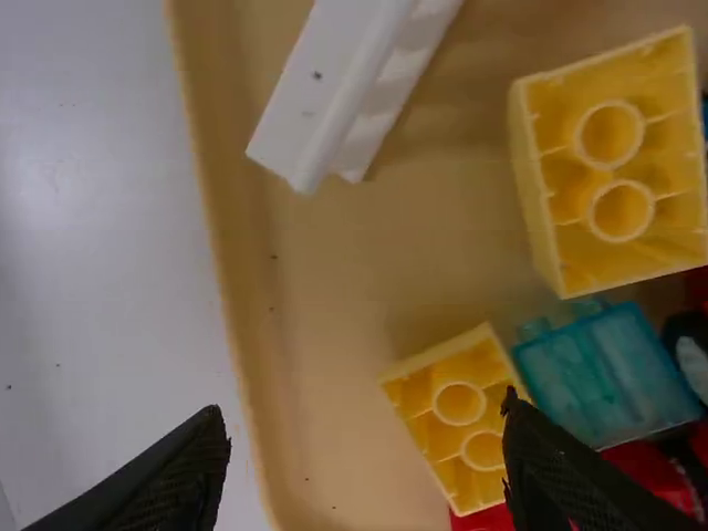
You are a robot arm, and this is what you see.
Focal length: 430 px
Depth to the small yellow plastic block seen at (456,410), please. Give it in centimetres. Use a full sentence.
The small yellow plastic block seen at (456,410) lies at roughly 11.1 cm from the camera.
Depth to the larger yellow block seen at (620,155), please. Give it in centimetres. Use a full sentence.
The larger yellow block seen at (620,155) lies at roughly 8.8 cm from the camera.
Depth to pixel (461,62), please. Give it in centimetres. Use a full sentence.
Pixel (461,62) lies at roughly 10.6 cm from the camera.
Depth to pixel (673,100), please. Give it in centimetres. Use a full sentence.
Pixel (673,100) lies at roughly 8.4 cm from the camera.
